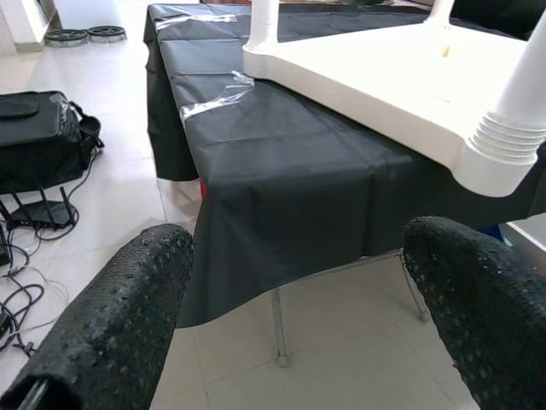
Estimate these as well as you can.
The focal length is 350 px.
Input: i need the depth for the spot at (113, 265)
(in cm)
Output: Approx. 7 cm.
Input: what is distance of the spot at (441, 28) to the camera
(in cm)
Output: Approx. 72 cm.
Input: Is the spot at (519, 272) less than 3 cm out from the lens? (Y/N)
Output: N.
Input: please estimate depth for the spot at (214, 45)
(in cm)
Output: Approx. 61 cm.
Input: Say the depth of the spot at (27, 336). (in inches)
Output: Approx. 36 in.
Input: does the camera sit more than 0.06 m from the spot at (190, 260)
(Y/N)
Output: Y.
